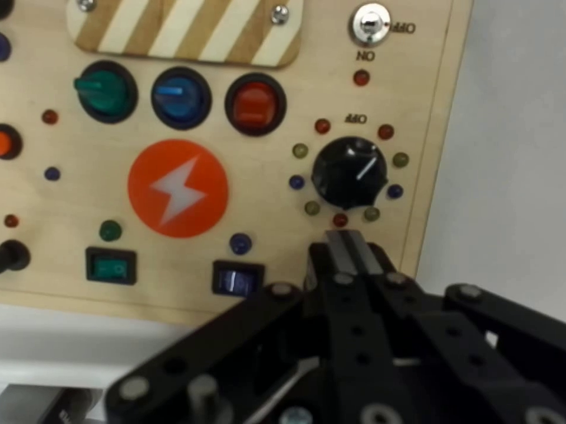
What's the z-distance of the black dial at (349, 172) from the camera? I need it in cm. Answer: Somewhere near 15.5 cm.
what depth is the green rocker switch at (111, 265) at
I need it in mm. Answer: 176 mm.
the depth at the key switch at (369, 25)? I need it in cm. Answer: Approximately 14.7 cm.
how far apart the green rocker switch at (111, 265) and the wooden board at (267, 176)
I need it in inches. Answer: Around 3.0 in.
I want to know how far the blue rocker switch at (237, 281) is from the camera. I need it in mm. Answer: Estimated at 176 mm.
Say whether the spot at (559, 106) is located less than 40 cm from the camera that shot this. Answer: Yes.
